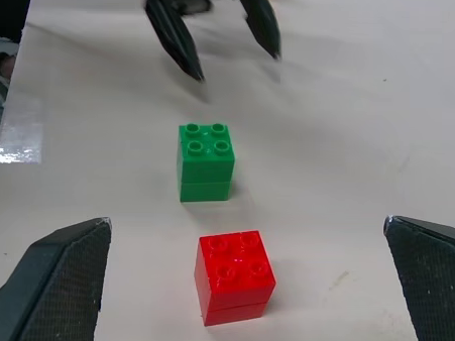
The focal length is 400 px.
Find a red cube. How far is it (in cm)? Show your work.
Location: (234, 278)
Opposite edges: (227, 234), (241, 319)
Apparent size = sqrt((241 - 227)^2 + (319 - 234)^2) = 86 px
True size: about 4.2 cm
Depth = focal length * true size / apparent size = 400 * 4.2 / 86 = 19.5 cm
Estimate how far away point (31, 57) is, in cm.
33.1
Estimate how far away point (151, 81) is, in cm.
32.3
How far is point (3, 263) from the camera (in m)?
0.208
